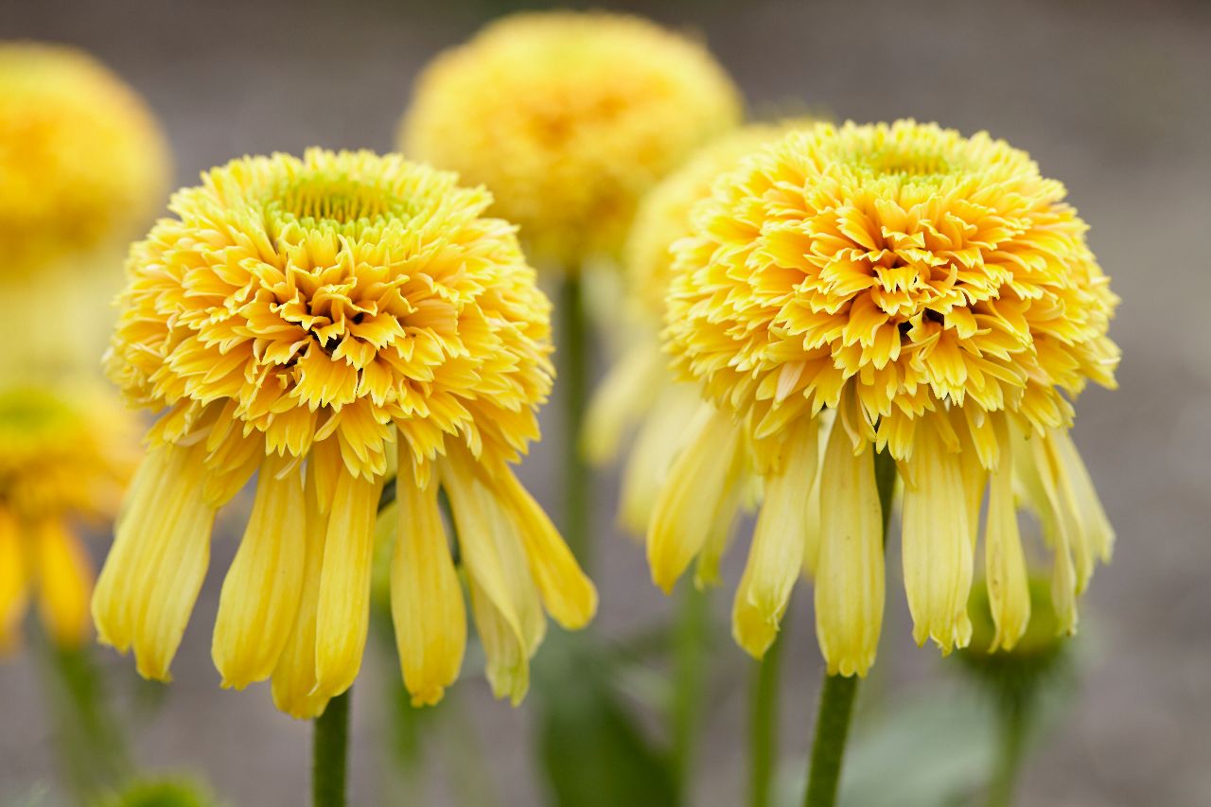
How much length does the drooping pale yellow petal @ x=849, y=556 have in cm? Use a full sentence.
The maximum extent of the drooping pale yellow petal @ x=849, y=556 is roughly 3cm.

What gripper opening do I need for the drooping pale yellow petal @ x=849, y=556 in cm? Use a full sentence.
The drooping pale yellow petal @ x=849, y=556 has a width of 1cm.

